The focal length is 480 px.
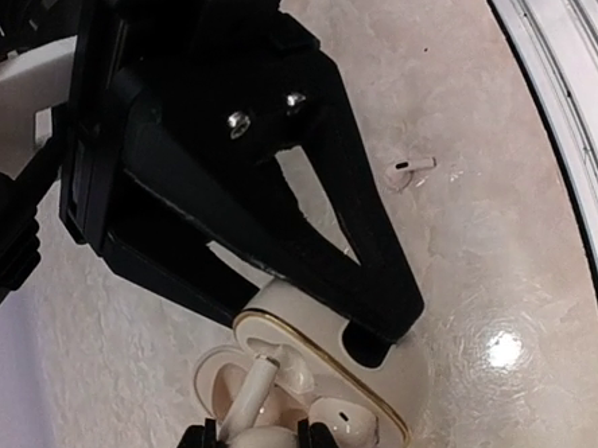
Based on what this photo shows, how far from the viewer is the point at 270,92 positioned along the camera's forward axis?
0.391ft

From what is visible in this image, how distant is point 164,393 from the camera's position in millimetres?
433

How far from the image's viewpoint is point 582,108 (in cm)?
22.5

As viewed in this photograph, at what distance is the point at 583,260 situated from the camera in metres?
0.224

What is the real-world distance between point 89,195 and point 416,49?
0.778 ft

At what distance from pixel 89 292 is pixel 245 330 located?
0.487 metres

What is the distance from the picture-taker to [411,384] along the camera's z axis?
10.8 cm

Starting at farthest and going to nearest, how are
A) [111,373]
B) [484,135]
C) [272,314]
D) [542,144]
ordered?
[111,373], [484,135], [542,144], [272,314]

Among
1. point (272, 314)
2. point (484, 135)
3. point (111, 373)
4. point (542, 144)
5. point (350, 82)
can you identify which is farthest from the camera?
point (111, 373)

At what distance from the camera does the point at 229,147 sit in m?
0.107

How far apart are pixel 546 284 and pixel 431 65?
0.489 feet

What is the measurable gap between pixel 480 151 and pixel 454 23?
3.29 inches

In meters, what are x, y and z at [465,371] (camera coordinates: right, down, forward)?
(0.099, 0.087, 0.262)

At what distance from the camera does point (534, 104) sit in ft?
0.796

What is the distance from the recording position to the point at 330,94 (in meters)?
0.127

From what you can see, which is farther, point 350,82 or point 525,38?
point 350,82

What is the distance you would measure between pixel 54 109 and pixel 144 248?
47 millimetres

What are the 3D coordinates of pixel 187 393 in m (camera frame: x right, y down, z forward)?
(-0.100, 0.158, 0.413)

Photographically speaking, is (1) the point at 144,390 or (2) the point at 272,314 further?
(1) the point at 144,390

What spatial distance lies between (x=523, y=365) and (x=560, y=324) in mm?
31

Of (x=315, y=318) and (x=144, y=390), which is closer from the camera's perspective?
(x=315, y=318)

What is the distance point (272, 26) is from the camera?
0.403 feet

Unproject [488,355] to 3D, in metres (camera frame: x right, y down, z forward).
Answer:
(0.110, 0.076, 0.254)
